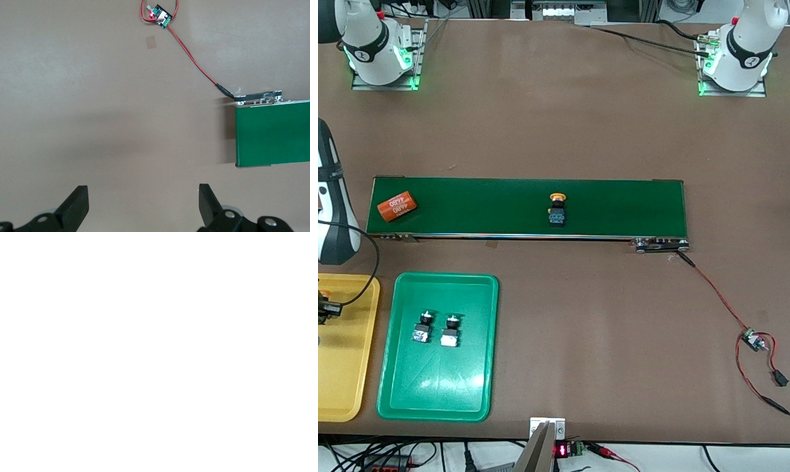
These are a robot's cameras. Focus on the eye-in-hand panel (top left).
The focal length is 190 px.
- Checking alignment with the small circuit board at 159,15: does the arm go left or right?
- The small circuit board at 159,15? right.
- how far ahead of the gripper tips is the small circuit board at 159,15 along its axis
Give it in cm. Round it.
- 32cm along the approach axis.
